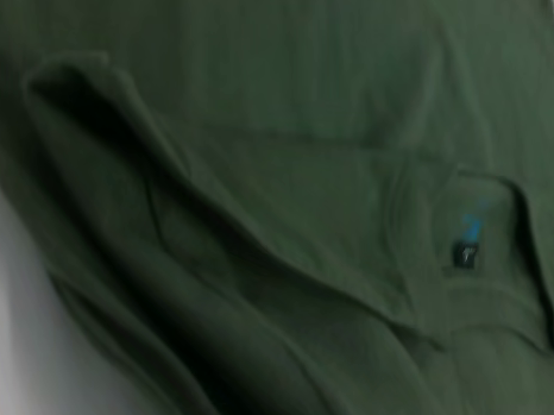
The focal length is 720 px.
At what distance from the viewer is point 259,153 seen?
0.989 feet

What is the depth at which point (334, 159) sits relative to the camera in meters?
0.336

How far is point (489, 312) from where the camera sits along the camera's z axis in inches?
15.26

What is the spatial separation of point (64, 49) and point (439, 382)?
0.733ft

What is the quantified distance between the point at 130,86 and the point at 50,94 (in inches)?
1.11

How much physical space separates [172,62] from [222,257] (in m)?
0.080

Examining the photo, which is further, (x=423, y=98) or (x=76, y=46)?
(x=423, y=98)

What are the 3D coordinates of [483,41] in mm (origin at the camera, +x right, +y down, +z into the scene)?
(138, -112, 499)

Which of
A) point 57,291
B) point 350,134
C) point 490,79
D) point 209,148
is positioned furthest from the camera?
point 490,79

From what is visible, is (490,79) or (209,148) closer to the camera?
(209,148)

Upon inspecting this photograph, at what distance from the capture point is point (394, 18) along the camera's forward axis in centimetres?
41.9

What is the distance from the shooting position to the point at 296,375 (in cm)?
24.4

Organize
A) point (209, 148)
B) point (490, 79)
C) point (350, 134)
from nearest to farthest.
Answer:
point (209, 148) → point (350, 134) → point (490, 79)

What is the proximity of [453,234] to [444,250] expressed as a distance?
0.016m

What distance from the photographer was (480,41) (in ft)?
1.625

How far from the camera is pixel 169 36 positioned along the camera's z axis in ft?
0.945

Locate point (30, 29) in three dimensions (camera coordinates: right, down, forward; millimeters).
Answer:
(-81, -58, 240)

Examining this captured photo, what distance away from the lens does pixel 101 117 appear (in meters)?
0.249

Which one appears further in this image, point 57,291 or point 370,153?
point 370,153

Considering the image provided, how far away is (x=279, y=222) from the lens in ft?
0.958

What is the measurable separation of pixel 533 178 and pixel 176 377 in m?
0.329

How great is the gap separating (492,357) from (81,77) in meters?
0.256

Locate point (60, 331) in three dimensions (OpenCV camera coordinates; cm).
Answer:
(-6.5, 3.7, 21.4)
